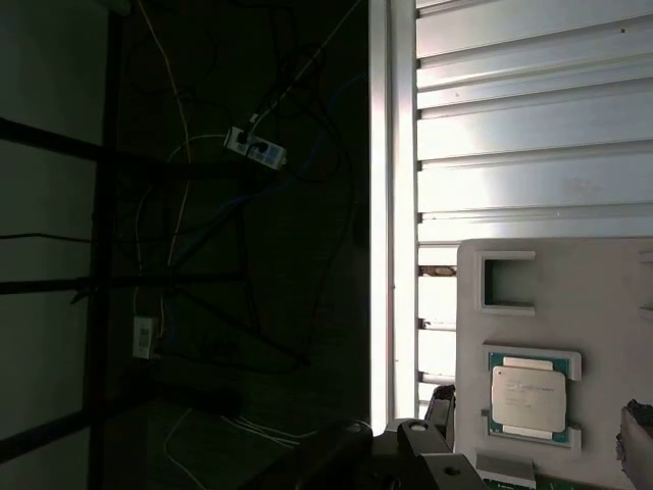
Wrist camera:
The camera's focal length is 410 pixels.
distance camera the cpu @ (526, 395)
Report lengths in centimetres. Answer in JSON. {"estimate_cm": 25.4}
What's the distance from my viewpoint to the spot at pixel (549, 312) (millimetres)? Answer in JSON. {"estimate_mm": 252}
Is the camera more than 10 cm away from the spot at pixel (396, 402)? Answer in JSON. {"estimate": true}
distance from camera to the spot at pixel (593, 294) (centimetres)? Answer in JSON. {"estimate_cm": 24.3}
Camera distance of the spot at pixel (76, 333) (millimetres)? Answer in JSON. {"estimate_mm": 1309}
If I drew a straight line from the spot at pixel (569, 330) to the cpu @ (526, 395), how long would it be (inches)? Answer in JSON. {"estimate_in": 1.9}
